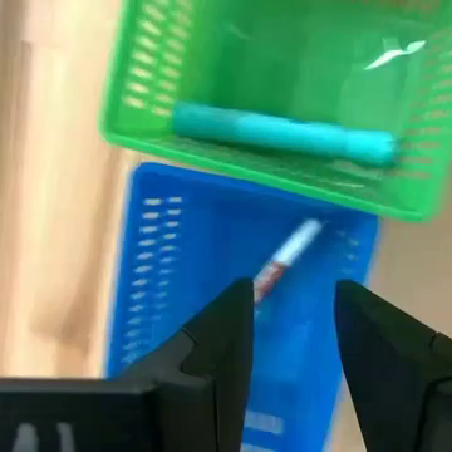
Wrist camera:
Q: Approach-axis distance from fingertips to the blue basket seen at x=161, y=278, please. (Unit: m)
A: 0.110
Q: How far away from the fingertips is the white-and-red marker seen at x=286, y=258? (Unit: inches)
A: 4.8
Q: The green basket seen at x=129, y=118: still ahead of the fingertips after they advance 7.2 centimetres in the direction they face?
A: yes
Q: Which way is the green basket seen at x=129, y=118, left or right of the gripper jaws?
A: left
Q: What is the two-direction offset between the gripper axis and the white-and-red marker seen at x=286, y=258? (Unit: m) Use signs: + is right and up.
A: 0.002, -0.038
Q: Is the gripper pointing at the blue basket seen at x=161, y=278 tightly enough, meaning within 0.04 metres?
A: no
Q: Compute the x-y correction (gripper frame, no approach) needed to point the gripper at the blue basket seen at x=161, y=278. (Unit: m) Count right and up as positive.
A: -0.068, -0.048
